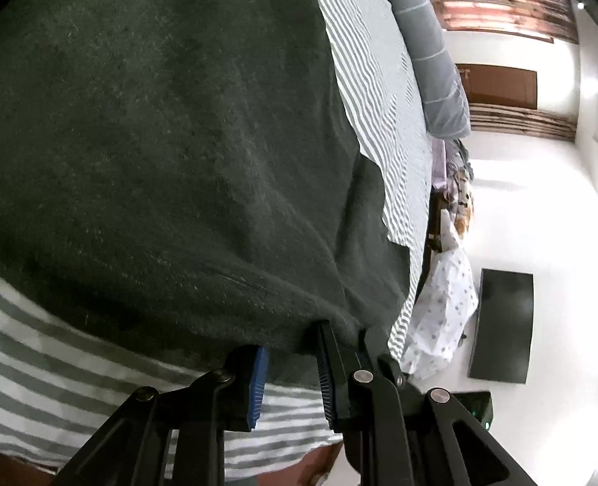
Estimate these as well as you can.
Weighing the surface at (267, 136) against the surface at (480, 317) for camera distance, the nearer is the surface at (267, 136).
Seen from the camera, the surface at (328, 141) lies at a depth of 18.8 centimetres.
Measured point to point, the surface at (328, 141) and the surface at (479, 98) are 381.5 centimetres apart.
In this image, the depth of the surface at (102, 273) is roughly 6.9 centimetres.
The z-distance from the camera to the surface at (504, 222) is 195.0 centimetres.
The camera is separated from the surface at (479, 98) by 239.9 centimetres.
